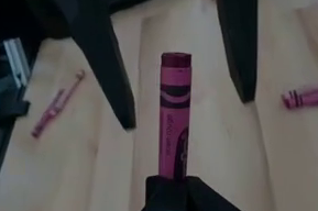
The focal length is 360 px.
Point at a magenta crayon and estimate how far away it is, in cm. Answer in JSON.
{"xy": [175, 116], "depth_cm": 9.8}
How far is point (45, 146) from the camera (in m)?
0.47
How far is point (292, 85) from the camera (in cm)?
36.5
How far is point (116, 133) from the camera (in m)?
0.43
